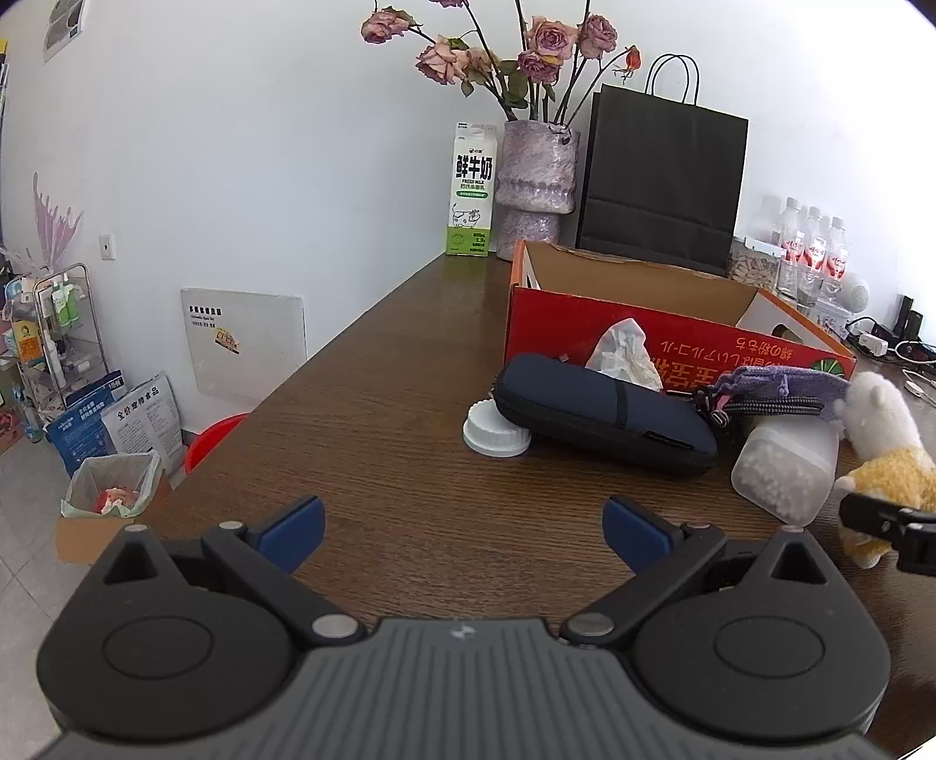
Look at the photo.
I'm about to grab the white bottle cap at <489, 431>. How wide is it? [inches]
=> approximately 1.0 inches
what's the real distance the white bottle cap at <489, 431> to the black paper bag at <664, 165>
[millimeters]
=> approximately 594 millimeters
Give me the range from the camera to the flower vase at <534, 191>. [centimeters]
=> approximately 63.5 centimeters
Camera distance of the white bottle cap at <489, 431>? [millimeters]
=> approximately 249 millimeters
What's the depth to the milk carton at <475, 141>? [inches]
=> approximately 25.2 inches
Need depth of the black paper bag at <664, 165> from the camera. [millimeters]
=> approximately 581 millimeters
